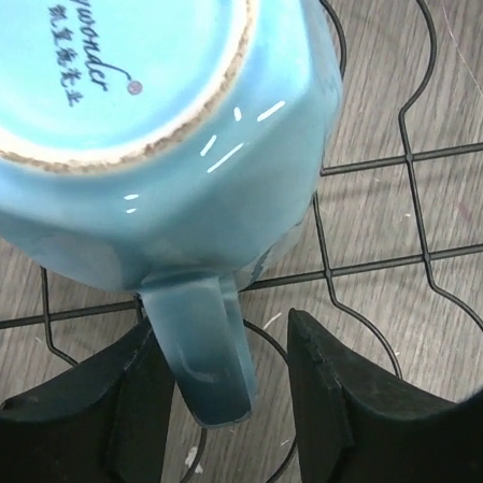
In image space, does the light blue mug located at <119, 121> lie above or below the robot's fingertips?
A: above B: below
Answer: A
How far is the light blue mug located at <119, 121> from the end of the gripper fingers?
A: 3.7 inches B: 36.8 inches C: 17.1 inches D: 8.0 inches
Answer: A
